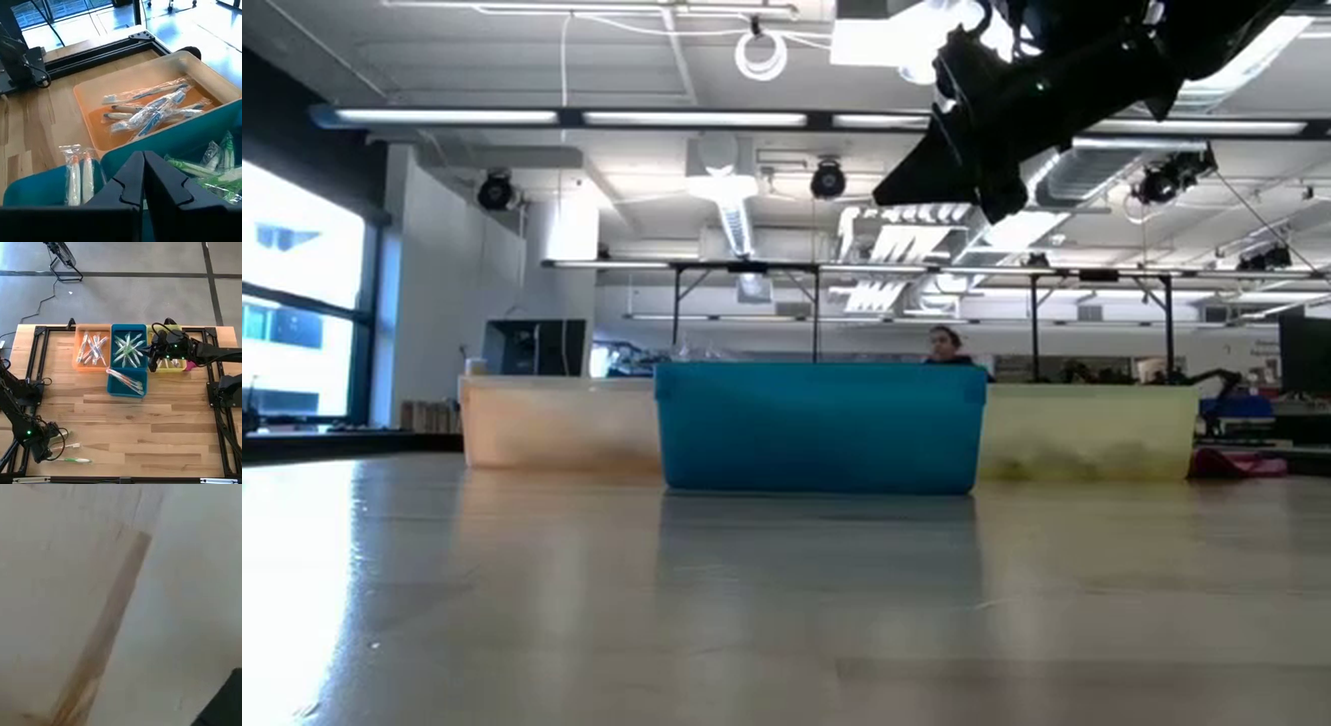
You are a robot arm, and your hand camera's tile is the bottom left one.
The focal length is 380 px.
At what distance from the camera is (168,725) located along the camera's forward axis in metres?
0.106

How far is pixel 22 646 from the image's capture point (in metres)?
0.104

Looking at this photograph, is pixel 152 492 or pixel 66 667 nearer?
pixel 152 492

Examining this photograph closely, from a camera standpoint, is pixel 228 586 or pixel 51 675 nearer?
pixel 228 586

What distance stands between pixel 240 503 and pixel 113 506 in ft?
0.086

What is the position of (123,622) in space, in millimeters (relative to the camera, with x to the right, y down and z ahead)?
(1, 4, 95)

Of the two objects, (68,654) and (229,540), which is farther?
(68,654)

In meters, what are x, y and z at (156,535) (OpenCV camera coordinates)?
(0.008, -0.015, 0.084)

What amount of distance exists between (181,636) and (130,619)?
0.51 inches

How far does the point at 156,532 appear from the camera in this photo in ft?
0.274

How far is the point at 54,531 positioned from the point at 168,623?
0.105ft

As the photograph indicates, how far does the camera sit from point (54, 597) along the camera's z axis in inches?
3.79

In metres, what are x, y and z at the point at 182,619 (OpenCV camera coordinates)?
(0.015, 0.003, 0.091)

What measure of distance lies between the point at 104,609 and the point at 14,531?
2.5cm

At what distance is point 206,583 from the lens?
0.086 meters

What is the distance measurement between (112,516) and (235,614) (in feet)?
0.115

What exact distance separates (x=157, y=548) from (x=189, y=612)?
0.017 m

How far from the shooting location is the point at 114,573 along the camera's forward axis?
3.54 inches

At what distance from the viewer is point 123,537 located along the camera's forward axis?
8.6 cm

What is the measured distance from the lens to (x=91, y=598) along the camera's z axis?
0.094 metres

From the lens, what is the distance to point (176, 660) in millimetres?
96
